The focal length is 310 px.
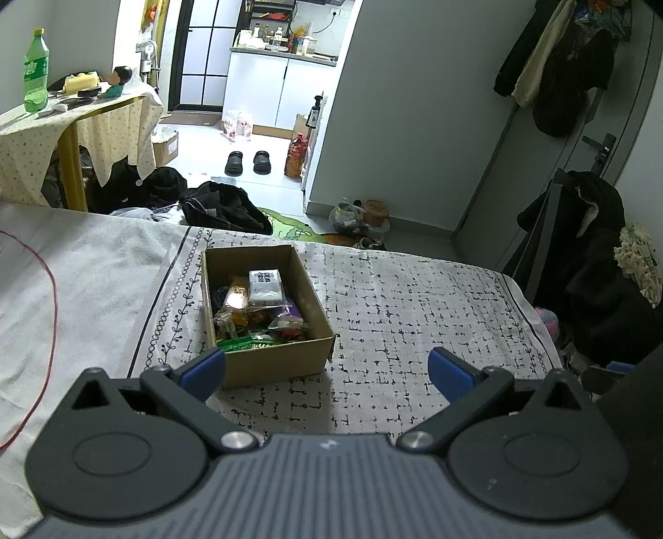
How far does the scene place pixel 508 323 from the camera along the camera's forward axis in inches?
24.01

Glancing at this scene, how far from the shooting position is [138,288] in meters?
0.479

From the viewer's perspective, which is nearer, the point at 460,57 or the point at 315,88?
the point at 460,57

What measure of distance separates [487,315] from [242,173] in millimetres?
1660

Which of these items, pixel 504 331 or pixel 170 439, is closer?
pixel 170 439

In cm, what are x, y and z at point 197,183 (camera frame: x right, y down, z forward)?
(-74.5, -53.6, 160.0)

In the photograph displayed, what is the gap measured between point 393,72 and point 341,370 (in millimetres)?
1305

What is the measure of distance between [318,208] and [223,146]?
108.1 cm

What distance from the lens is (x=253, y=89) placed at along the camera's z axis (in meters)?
2.155

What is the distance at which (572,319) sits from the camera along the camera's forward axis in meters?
0.557

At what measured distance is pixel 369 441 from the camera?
0.193 feet

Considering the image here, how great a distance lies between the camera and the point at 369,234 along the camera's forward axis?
5.034 ft

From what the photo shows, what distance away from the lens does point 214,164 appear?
6.062 feet

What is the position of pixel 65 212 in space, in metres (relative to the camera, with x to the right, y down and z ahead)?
(-0.664, -0.164, 0.558)

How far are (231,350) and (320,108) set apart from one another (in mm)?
1544

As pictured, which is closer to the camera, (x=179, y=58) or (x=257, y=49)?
(x=257, y=49)

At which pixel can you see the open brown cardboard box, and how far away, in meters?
[265,315], 0.453 meters

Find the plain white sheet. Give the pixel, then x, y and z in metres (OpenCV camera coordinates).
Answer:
(83, 270), at (-0.479, -0.014, 0.467)

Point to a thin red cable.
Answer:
[54,323]

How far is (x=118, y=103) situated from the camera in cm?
51.9
